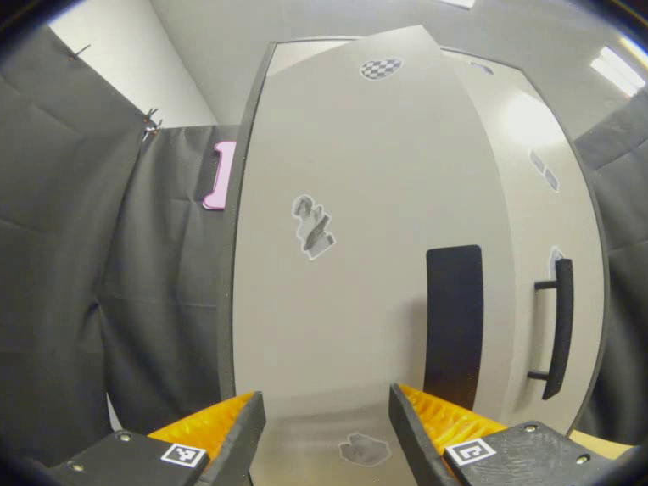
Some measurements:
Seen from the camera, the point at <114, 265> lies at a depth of 77.0 cm.
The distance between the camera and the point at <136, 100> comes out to 124.6 cm.
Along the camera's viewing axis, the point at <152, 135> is 99.1 cm out.
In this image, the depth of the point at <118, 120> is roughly 80.8 cm.
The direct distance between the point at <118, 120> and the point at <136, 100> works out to 75.0 cm.
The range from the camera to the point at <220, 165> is 101.3 cm.
